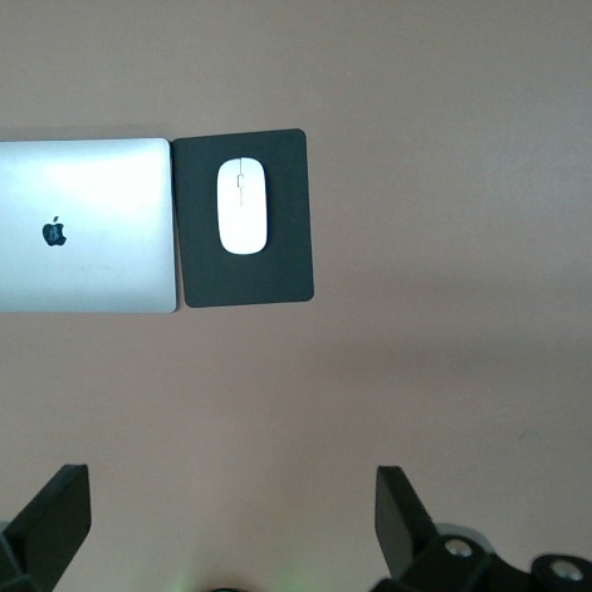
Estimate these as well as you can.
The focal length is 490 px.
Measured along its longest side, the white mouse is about five inches.
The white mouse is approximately two inches in width.
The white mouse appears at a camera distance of twenty-three inches.
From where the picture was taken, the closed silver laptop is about twenty-four inches away.
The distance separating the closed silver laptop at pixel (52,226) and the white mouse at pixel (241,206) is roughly nine inches.
